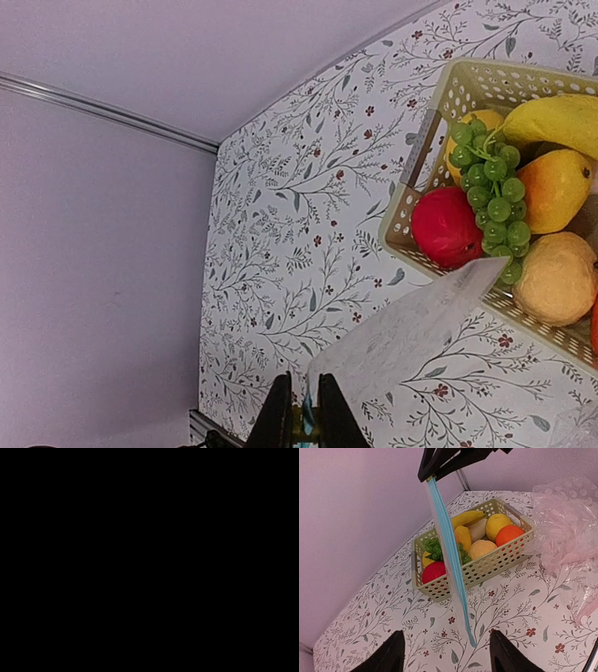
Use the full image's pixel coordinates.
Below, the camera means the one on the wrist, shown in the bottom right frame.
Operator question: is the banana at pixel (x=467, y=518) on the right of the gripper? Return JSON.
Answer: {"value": true}
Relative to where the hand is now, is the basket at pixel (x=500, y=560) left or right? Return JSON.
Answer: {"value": "right"}
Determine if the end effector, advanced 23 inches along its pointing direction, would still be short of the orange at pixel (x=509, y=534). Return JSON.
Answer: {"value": false}
